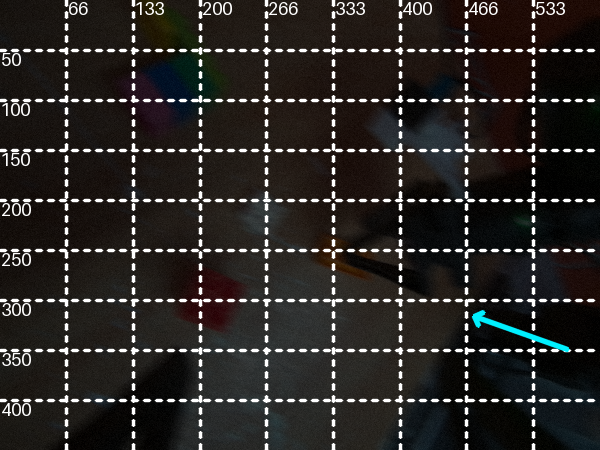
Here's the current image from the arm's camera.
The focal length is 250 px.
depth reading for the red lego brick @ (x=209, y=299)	17 centimeters.
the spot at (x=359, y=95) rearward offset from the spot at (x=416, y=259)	12 centimeters.
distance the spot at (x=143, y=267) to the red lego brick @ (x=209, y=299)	7 centimeters.
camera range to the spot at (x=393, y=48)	36 centimeters.
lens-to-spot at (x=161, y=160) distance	21 centimeters.
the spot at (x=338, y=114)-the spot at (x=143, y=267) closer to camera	The spot at (x=143, y=267).
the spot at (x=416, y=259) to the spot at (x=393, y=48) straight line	31 centimeters.
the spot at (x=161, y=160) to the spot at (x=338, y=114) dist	20 centimeters.
